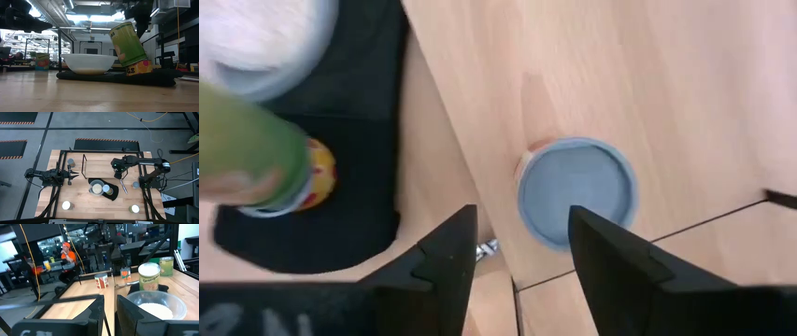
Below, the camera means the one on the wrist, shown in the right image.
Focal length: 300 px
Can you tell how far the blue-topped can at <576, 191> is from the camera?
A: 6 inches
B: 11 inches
A
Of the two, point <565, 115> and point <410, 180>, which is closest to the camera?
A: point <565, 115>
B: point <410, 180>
A
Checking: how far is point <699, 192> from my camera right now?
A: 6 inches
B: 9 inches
B
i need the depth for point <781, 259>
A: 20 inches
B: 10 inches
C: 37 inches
B
